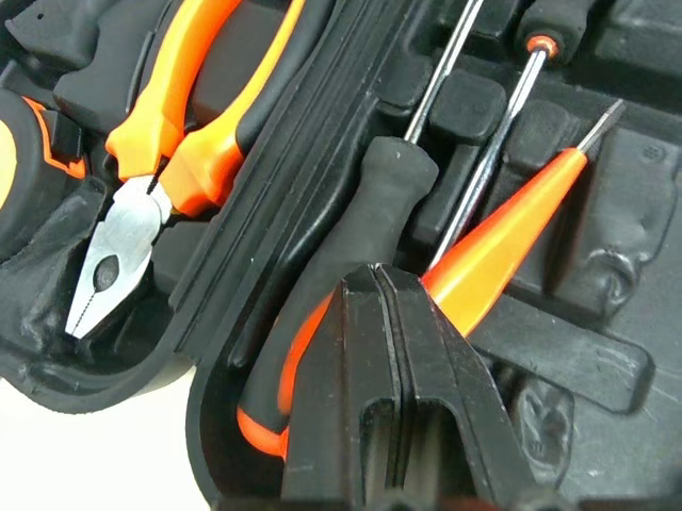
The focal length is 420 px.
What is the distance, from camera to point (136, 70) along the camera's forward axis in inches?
5.23

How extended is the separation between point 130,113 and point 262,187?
0.185 feet

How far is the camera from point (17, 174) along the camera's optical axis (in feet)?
0.41

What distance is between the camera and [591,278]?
0.338ft

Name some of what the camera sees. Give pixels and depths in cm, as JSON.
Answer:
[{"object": "tester pen", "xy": [501, 240], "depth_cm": 10.2}, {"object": "black-handled screwdriver", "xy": [357, 250], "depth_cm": 10.8}]

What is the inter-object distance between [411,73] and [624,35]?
0.200 ft

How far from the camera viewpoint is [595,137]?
11.0cm

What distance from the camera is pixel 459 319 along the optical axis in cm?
10.1

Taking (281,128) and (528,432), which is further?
(281,128)

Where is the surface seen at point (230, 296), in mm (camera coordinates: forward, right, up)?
(108, -28, -10)

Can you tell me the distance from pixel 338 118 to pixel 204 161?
0.132ft

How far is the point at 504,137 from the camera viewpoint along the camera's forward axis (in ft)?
0.38

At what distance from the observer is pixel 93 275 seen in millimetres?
120

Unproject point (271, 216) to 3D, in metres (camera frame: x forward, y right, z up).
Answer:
(0.112, -0.019, 0.011)

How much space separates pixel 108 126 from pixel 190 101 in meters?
0.03

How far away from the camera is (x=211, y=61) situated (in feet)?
0.45
